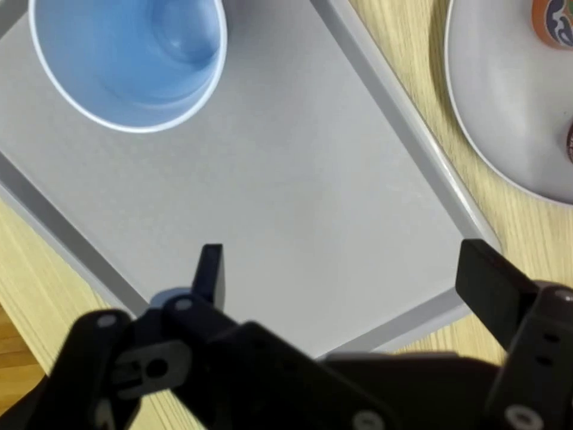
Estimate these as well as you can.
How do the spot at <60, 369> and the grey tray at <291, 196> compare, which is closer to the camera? spot at <60, 369>
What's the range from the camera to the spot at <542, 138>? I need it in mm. 329
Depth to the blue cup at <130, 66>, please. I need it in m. 0.260
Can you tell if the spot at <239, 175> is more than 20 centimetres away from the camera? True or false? True
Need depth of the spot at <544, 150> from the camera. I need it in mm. 333
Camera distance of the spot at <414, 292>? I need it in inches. 15.3
